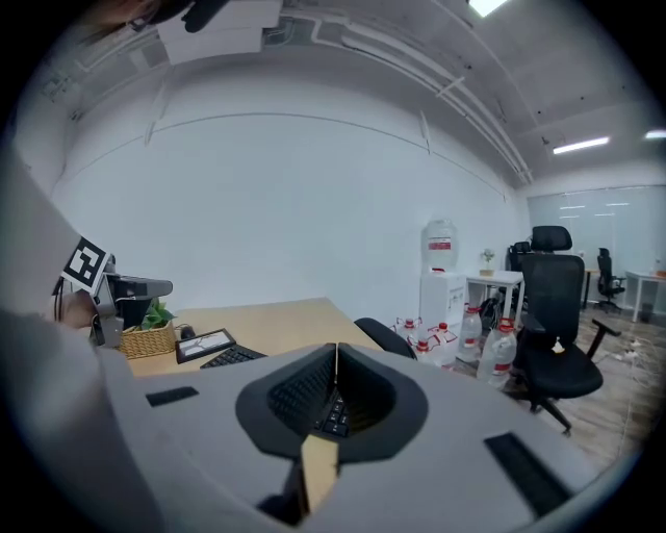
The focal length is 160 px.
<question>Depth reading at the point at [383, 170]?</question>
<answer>~1072 mm</answer>
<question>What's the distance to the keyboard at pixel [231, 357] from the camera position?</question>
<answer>~354 mm</answer>
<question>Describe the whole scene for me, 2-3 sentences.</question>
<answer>A wide fisheye view past a grey gripper shows a light wood desk against a plain white wall, with a keyboard, a dark-framed flat item and a woven basket with green leaves on it. A second gripper-like device with a black-and-white square marker is at the left. To the right there are large clear water bottles with red caps, a water dispenser, black office chairs and white tables.</answer>
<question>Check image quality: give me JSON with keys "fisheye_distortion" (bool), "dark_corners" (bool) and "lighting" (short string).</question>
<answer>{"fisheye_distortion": true, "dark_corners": true, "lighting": "bright indoor, ceiling lights"}</answer>
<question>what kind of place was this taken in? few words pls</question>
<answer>An office-type room</answer>
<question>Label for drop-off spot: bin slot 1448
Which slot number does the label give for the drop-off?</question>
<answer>The label gives slot 1448.</answer>
